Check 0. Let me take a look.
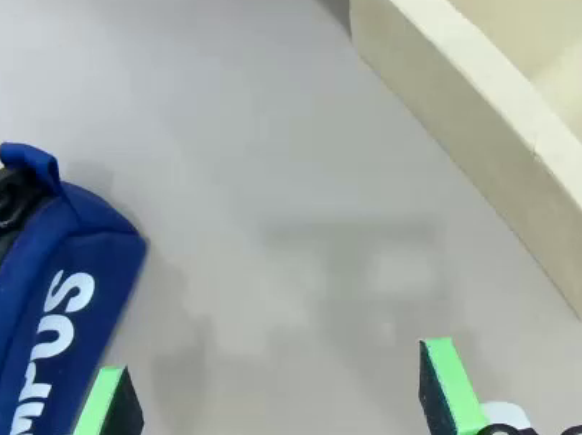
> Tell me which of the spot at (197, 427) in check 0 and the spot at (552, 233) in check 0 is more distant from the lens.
the spot at (197, 427) in check 0
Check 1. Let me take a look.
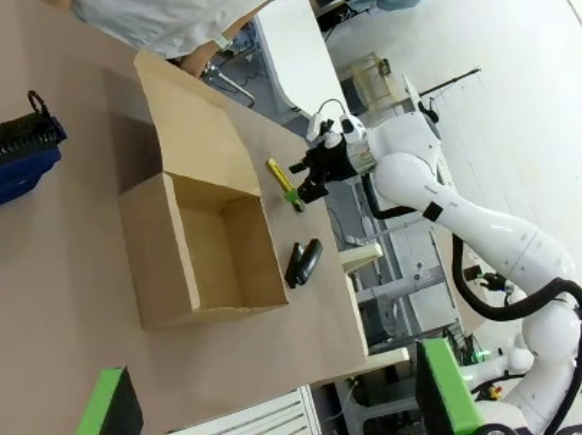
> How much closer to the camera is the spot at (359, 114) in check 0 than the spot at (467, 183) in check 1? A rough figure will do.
158 in
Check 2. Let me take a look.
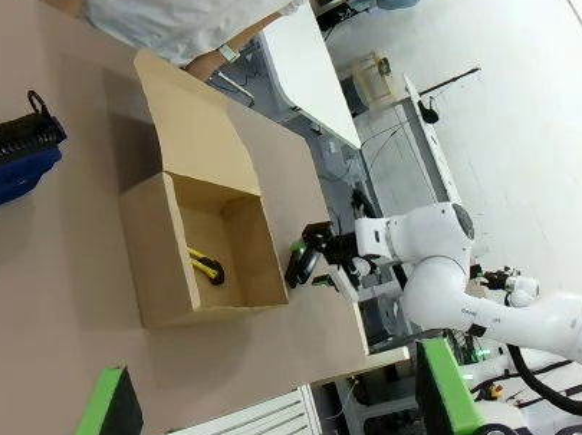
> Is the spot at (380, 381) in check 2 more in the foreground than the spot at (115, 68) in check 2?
no
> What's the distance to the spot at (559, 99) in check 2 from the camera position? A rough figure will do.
approximately 153 in
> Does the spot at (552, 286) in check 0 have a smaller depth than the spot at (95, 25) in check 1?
yes
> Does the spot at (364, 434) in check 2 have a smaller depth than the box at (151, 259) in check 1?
no
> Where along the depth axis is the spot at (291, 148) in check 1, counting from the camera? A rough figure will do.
approximately 49 in
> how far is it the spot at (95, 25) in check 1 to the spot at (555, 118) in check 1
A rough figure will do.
approximately 159 in
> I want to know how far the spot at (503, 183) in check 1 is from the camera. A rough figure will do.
approximately 162 in
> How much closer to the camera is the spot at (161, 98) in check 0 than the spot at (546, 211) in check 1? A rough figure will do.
143 in
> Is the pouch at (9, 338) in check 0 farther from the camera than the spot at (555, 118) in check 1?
no
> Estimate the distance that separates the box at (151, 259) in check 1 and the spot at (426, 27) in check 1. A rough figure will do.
approximately 178 in
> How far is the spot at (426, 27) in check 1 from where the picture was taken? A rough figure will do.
approximately 178 in
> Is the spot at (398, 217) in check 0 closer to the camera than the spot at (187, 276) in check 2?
yes
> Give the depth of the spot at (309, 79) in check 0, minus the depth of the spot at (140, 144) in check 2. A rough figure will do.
-19 in
